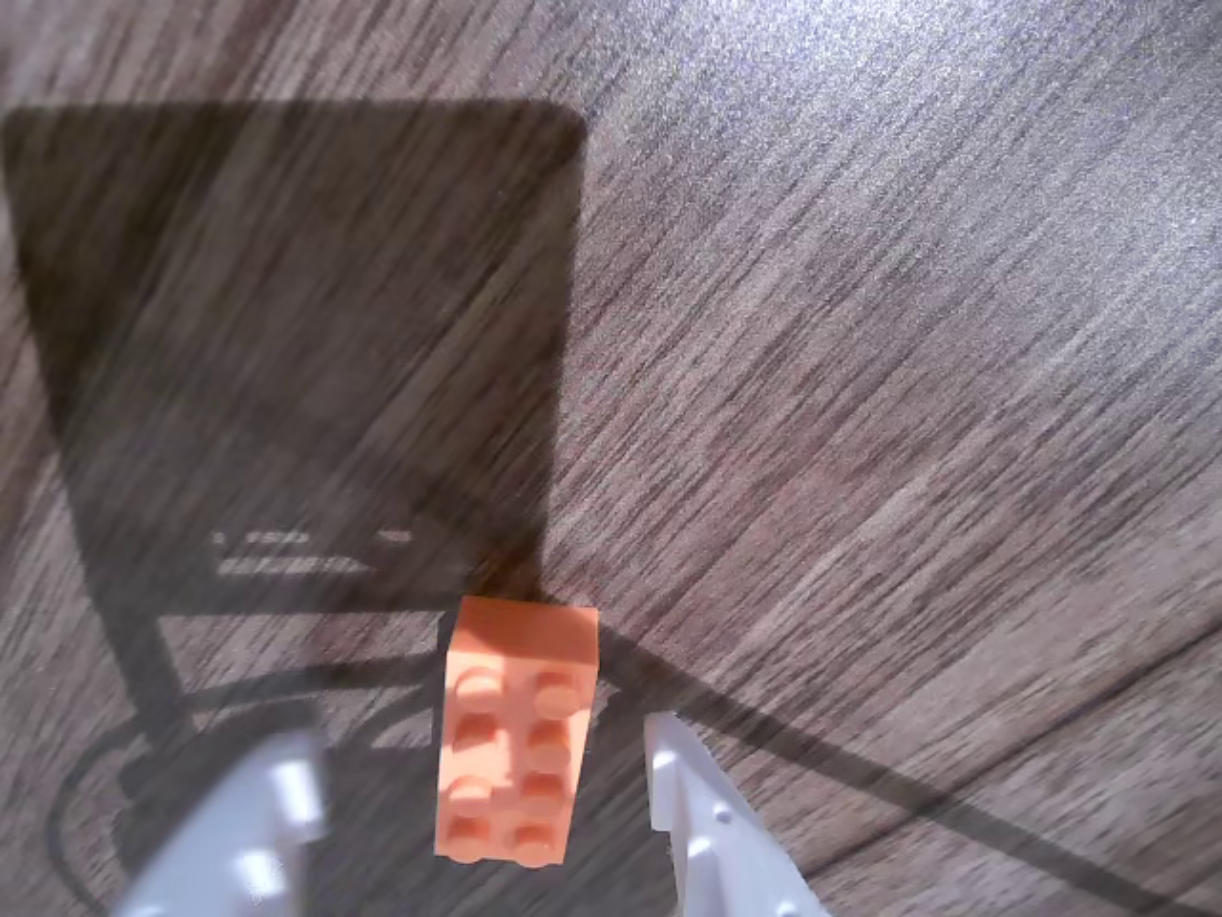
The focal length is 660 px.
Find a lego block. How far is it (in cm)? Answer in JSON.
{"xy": [514, 736], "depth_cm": 8.4}
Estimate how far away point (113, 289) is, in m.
0.075
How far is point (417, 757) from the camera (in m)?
0.101
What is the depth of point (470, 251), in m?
0.073
